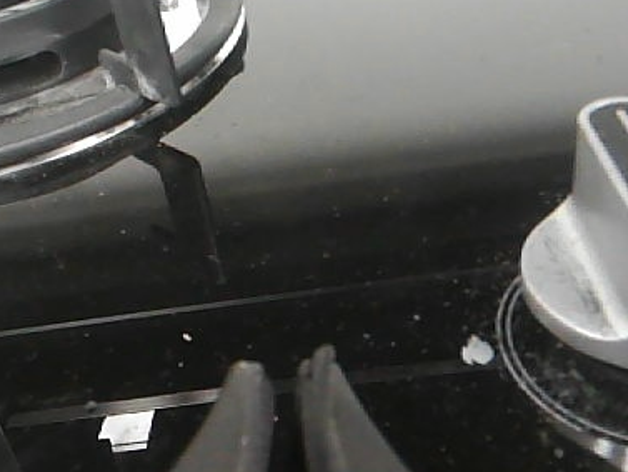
[request] Say which is nearer to the lens: the point at 585,259 or the point at 104,125.
[reply] point at 585,259
[request] If I'm looking through this camera, how far away is the point at 124,115 in cm? Leave out the unit.
[reply] 25.5
[request] Let me know whether the point at 627,356 is farther from the camera than 20 cm.
[reply] no
[request] Depth of the point at 119,416 from the viewer in cm? Leave out the unit.
[reply] 17.1
[request] How far is the point at 547,252 away from the point at 585,259 in cm? Leave out the unit.
[reply] 1.0
[request] From the point at 104,125, how far is the point at 627,356 in cm? Leave out the unit.
[reply] 16.8
[request] Work out how far the point at 547,252 is from the camera's viewpoint. Measure in cm. Leave out the unit.
[reply] 16.6
[request] Distance from the point at 119,416 to the point at 452,357 in cm? Leave out the unit.
[reply] 7.0
